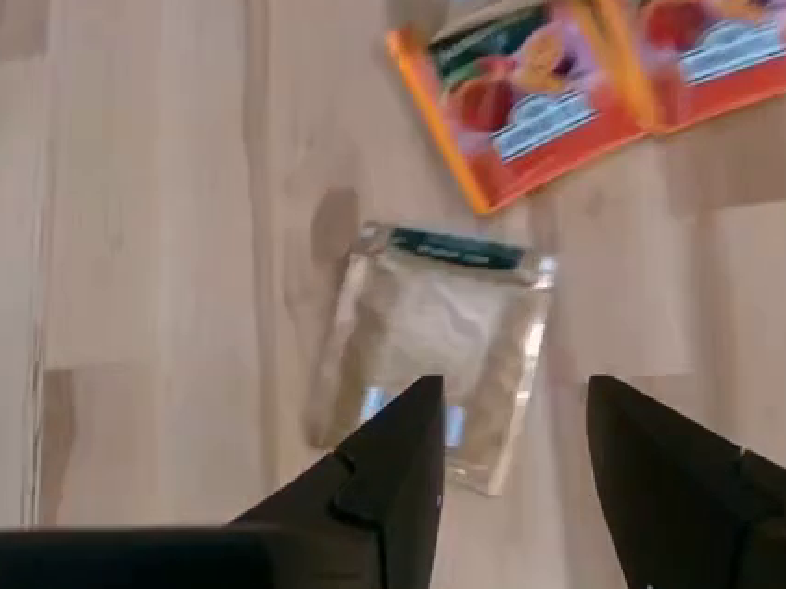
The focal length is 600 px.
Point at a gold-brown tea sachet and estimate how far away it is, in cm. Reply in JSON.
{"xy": [443, 297], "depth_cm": 19.4}
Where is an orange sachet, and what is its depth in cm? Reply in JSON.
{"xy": [720, 25], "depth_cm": 19.2}
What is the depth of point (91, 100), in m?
0.228
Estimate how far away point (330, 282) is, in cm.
20.1
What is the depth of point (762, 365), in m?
0.177
